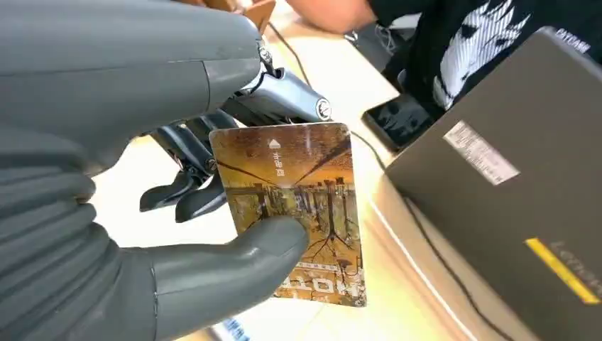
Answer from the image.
The surface at x=329, y=310 has a depth from the camera of 0.272 m.
The surface at x=205, y=239 is at a depth of 0.261 m.
The camera sees the surface at x=104, y=207 at a depth of 0.236 m.
Comparing how far the surface at x=576, y=57 and the surface at x=416, y=134 are from the camera, the nearer is the surface at x=576, y=57.
